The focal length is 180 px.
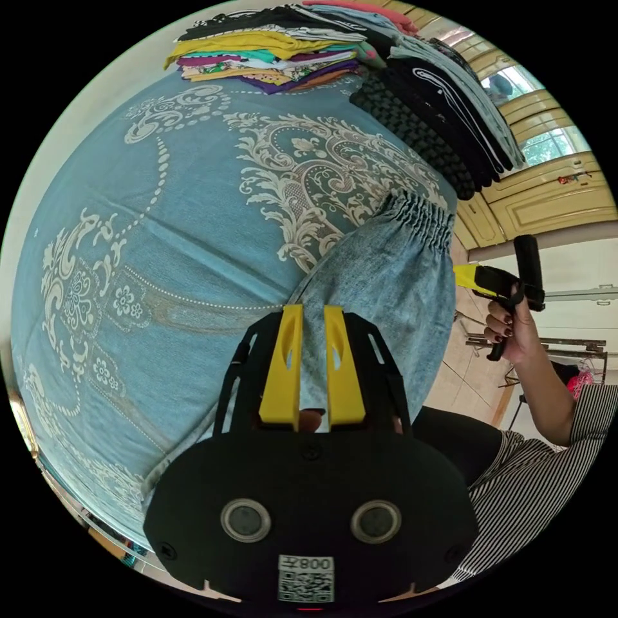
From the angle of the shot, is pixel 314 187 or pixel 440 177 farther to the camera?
pixel 440 177

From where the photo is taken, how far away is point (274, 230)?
270 mm

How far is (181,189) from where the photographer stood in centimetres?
22.3

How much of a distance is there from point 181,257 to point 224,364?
0.182 m

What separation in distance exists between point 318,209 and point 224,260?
182 mm

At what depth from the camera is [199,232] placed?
0.237 metres

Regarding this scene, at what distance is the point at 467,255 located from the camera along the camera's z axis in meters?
1.591

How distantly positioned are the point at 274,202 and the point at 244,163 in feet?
0.367

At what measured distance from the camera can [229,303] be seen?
0.252 metres

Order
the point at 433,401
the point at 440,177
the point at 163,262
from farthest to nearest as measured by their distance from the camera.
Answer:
the point at 433,401 > the point at 440,177 > the point at 163,262

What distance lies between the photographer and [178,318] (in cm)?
23.0

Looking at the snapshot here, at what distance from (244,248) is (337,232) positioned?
0.161 metres

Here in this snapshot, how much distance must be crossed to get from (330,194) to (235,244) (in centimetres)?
19.8

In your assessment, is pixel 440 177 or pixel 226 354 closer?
pixel 226 354

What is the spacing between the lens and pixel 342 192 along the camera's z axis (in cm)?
30.4

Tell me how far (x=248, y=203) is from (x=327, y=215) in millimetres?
138

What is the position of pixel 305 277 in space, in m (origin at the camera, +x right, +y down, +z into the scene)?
(-0.012, -0.058, 0.276)

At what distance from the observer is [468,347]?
1566mm

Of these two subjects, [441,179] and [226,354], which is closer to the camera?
[226,354]

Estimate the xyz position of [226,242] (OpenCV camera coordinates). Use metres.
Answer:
(-0.136, -0.114, 0.250)

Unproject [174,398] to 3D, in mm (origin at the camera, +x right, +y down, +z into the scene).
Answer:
(-228, 136, 224)

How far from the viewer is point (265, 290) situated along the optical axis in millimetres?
267

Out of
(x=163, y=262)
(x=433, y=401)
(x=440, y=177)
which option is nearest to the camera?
(x=163, y=262)
